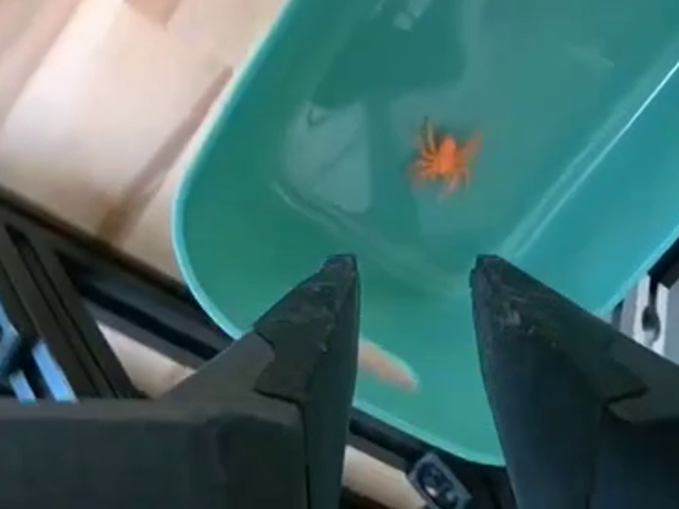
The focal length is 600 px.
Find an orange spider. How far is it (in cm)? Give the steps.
Location: (443, 157)
Opposite edges: (420, 152), (468, 168)
Apparent span = √((468 - 420)² + (168 - 152)²) = 51 px
Physical span ≈ 2.0 cm
Depth = focal length × physical span / apparent span = 600 × 2.0 / 51 = 23.5 cm
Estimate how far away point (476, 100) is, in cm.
22.3
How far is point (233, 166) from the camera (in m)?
0.20
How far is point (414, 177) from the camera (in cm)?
23.0
